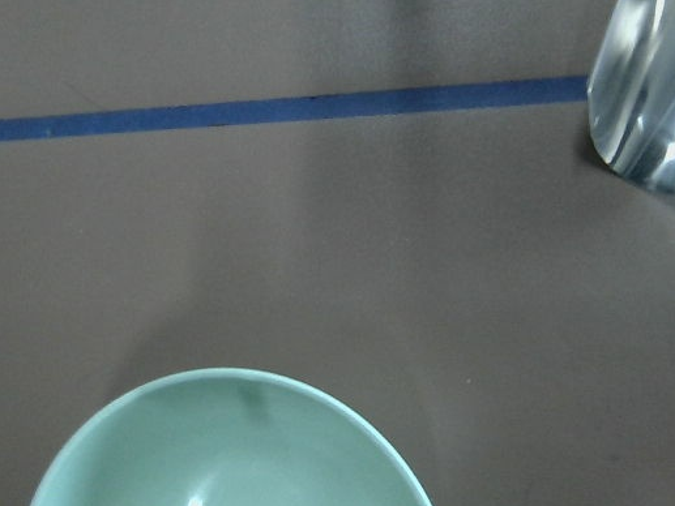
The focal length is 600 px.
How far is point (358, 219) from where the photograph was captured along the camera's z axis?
24.3 cm

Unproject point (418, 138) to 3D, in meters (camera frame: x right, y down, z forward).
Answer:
(0.032, -0.046, 0.242)

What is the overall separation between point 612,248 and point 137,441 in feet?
0.62

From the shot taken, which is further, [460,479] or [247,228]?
[247,228]

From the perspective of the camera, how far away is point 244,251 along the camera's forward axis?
249mm

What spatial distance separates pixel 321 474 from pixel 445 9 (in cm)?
19.1

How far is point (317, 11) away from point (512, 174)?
0.11 metres

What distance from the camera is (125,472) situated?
0.723 ft

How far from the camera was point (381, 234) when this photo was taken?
24.1cm

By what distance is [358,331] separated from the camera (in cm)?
24.0

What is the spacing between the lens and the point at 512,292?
232mm

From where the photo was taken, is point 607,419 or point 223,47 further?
point 223,47

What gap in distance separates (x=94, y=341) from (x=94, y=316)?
10 mm

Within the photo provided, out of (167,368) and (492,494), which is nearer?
(492,494)

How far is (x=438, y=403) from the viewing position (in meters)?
0.23

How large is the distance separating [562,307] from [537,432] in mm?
48

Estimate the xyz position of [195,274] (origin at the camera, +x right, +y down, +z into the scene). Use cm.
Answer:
(-5.9, 0.9, 25.1)

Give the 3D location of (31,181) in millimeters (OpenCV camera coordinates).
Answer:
(-135, -31, 266)

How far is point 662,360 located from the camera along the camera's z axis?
0.22 metres

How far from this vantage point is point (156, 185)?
257mm
